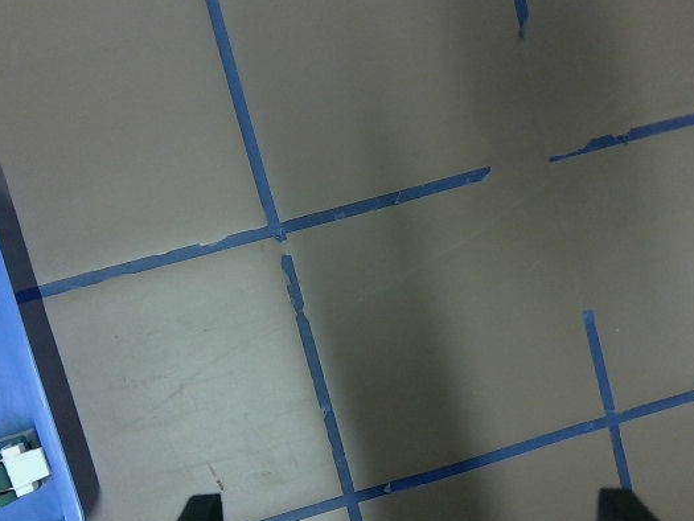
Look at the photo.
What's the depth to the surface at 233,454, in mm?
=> 508
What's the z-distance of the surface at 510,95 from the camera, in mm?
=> 512
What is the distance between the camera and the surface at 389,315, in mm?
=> 513
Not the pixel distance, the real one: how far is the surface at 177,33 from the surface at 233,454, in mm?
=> 342
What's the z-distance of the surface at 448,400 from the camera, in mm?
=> 521
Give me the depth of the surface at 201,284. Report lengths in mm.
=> 499
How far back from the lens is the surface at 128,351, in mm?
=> 497
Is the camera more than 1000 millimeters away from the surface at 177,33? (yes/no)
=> No.
